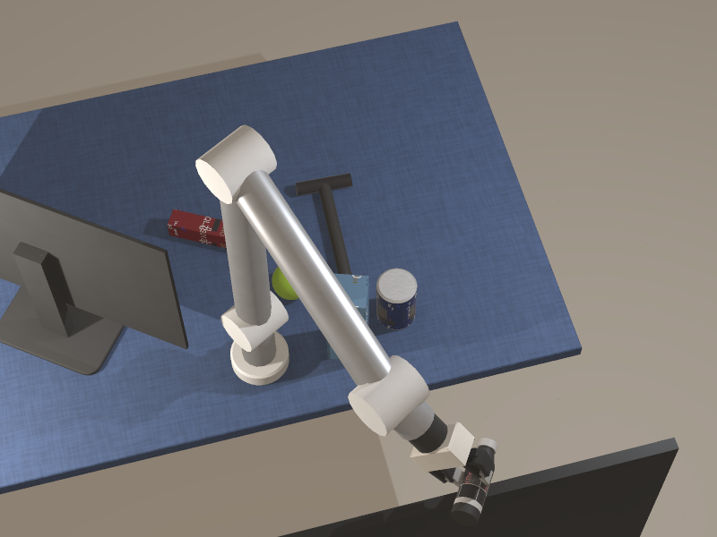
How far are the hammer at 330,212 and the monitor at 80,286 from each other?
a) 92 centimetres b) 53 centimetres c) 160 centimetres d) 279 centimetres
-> b) 53 centimetres
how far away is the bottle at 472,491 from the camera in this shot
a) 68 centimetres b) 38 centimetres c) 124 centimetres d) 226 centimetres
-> d) 226 centimetres
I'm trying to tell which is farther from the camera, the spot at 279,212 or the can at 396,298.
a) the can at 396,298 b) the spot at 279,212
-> a) the can at 396,298
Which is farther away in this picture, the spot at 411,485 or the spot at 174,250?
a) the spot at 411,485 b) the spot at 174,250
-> a) the spot at 411,485
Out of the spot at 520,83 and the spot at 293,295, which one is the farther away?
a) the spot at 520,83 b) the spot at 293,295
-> a) the spot at 520,83
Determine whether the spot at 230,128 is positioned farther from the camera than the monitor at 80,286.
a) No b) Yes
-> b) Yes
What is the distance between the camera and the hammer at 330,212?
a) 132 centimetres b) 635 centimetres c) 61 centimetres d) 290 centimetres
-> d) 290 centimetres
